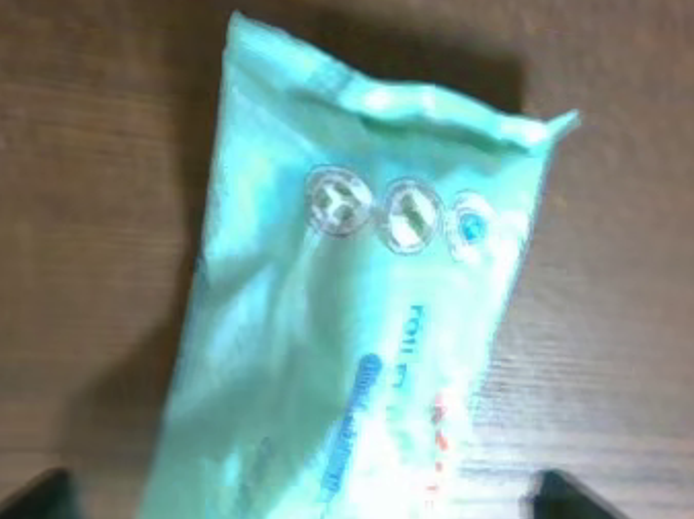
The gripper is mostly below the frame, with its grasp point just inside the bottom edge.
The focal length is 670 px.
The approach depth from the fingertips to the teal plastic packet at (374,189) is about 5.1 cm.
Pointing the fingers straight at the teal plastic packet calls for a shift of 1.5 cm to the right and 3.1 cm up.
